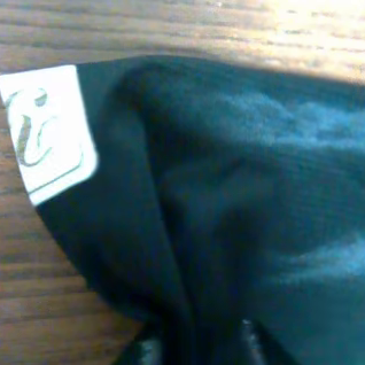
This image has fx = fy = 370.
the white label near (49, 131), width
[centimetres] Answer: roughly 2.0 cm
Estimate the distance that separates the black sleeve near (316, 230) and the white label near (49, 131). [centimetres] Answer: roughly 7.8 cm
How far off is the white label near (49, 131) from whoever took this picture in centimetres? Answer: roughly 9.7 cm
